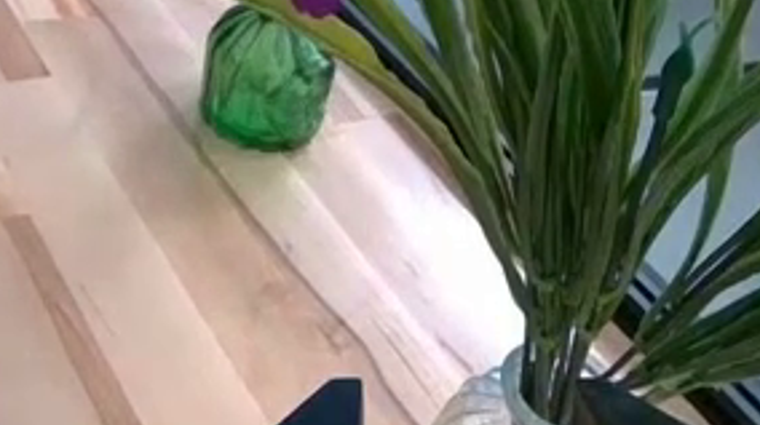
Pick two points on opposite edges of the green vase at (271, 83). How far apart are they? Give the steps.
Actual size ≈ 6.0 cm
Opposite edges: (206, 66), (325, 98)
Size in the image = √((325 − 206)² + (98 − 66)²) = 123 px
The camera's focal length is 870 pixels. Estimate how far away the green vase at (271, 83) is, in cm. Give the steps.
Depth = focal length × actual size / size in the image = 870 × 6.0 / 123 = 42.4 cm
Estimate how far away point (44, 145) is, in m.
0.415
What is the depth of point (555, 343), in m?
0.195
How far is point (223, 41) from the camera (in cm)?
42.3
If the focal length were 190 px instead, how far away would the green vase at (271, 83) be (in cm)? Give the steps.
Depth = focal length × actual size / size in the image = 190 × 6.0 / 123 = 9.3 cm
